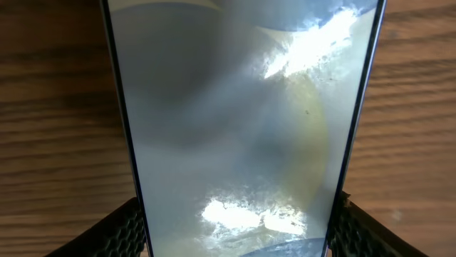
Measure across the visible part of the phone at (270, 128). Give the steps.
True size ~ 7.5 cm
Endpoints: (124, 128), (355, 128)
Size in pixels = 355 - 124 = 231 px
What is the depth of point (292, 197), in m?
0.084
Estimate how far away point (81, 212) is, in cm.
12.1
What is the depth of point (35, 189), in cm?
11.0
